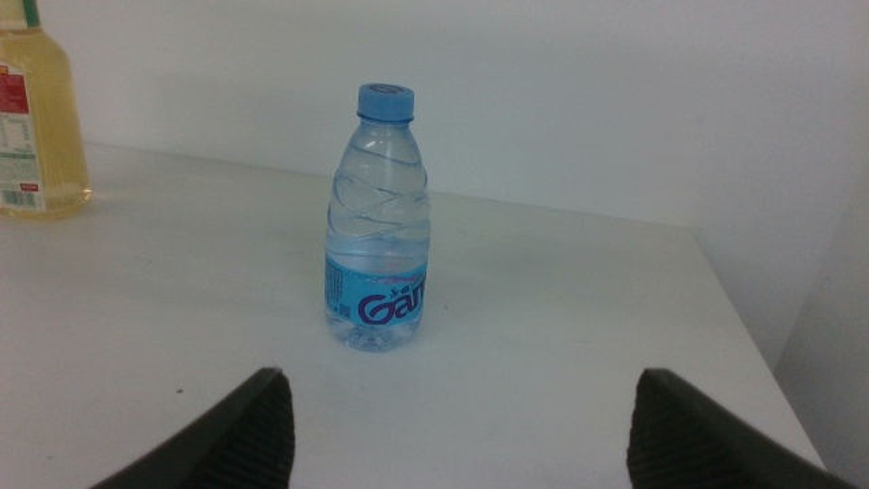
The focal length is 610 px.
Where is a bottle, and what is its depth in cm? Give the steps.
Location: (378, 205)
Edge pixels: (371, 351), (386, 85)
Size in pixels = sqrt((386 - 371)^2 + (351 - 85)^2) = 266 px
Real size: about 17.0 cm
Depth = focal length * real size / size in pixels = 610 * 17.0 / 266 = 39.0 cm
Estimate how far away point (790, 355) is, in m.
0.694
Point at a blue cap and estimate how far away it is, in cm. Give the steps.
Location: (384, 99)
Edge pixels: (359, 101), (413, 104)
Size in pixels = sqrt((413 - 359)^2 + (104 - 101)^2) = 54 px
Real size: about 3.1 cm
Depth = focal length * real size / size in pixels = 610 * 3.1 / 54 = 35.0 cm
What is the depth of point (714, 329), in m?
0.496
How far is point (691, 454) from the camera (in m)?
0.094
